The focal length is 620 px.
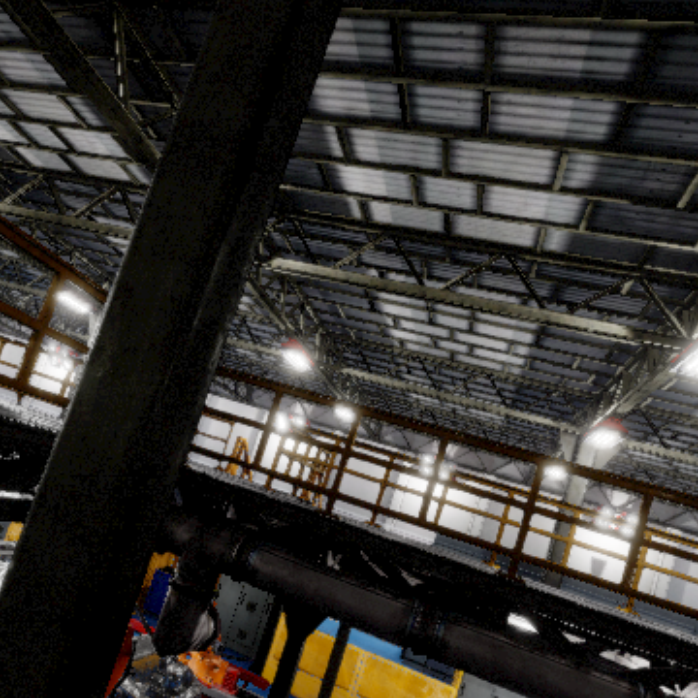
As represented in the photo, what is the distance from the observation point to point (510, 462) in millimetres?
31703

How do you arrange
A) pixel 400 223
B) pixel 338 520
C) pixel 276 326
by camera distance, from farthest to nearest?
1. pixel 276 326
2. pixel 400 223
3. pixel 338 520

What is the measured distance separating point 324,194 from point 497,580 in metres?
6.81

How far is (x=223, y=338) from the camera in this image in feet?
9.35

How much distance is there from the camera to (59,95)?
31.9 ft

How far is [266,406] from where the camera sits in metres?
34.6

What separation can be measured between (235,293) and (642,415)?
16.3 meters

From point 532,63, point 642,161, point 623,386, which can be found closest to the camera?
point 532,63

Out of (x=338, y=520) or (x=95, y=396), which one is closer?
(x=95, y=396)

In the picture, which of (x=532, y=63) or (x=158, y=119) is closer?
(x=532, y=63)

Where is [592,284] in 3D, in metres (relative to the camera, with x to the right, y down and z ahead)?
(3.96, -1.03, 11.26)

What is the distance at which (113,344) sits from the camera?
2.53 m

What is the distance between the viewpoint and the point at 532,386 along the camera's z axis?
1842 cm

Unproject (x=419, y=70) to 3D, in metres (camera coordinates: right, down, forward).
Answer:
(0.71, -3.05, 7.36)

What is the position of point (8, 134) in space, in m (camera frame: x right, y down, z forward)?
(-6.76, -4.23, 11.80)

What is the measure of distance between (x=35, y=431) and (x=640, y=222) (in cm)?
807

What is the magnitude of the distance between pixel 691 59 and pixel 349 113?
370 centimetres

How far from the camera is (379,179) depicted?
32.1 feet

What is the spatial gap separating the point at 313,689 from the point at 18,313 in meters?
11.9

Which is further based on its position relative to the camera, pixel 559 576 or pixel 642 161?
pixel 559 576

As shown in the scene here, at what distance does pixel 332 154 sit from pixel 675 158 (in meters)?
4.29

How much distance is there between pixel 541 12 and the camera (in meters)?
6.22

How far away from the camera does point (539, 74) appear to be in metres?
7.00
